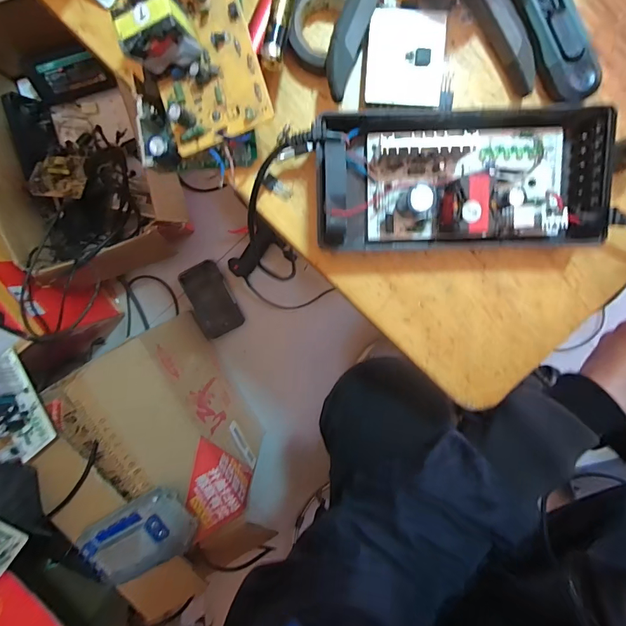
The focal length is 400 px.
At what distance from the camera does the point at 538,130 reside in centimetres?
25.8

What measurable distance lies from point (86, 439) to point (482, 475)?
0.51 meters

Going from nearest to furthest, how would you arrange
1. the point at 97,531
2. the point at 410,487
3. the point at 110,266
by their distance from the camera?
the point at 410,487, the point at 97,531, the point at 110,266

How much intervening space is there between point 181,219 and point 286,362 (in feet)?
1.20

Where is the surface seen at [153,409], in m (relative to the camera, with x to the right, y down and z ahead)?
(-0.231, 0.140, 0.574)

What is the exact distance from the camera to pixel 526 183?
26.2cm

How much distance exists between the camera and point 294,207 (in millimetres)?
279

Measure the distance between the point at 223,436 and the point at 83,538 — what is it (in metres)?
0.23

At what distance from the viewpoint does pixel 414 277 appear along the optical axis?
283 mm

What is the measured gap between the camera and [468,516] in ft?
1.00

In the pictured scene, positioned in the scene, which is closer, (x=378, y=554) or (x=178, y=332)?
(x=378, y=554)

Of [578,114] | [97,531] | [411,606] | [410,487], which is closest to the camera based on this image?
[578,114]

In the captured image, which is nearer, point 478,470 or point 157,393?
point 478,470

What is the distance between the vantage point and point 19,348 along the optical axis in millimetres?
573

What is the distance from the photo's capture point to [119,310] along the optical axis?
2.782 ft

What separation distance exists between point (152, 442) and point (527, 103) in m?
0.58

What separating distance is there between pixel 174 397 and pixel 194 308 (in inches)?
11.07

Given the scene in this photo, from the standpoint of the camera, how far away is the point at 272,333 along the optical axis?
0.87m

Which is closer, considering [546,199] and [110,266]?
[546,199]

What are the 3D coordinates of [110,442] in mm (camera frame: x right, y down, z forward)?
(-281, 180, 548)

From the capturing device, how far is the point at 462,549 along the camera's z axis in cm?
30.8

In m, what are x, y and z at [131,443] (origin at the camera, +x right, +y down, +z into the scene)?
(-0.256, 0.184, 0.559)

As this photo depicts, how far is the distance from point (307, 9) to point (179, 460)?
0.56 m
